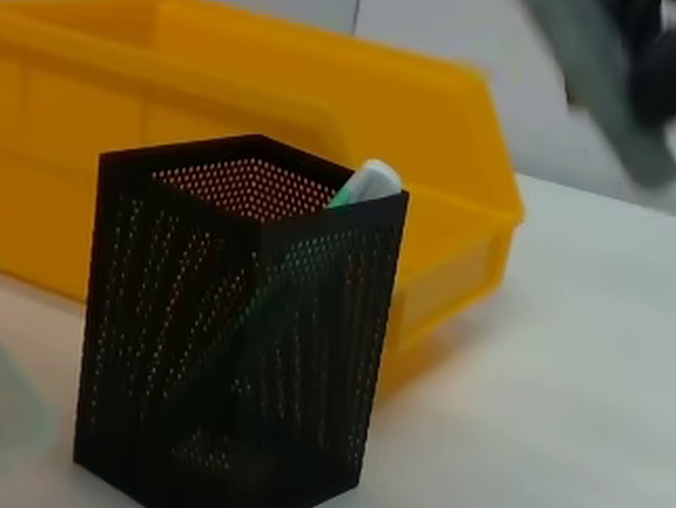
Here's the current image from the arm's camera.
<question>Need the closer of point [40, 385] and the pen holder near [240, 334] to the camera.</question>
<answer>The pen holder near [240, 334]</answer>
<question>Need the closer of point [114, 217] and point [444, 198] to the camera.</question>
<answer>Point [114, 217]</answer>
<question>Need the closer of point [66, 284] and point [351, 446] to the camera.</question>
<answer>Point [351, 446]</answer>
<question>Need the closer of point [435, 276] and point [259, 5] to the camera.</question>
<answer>Point [435, 276]</answer>
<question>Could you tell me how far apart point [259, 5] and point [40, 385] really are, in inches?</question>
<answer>Roughly 15.6 inches</answer>
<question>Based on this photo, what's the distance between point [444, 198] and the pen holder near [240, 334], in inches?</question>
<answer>Roughly 9.2 inches</answer>
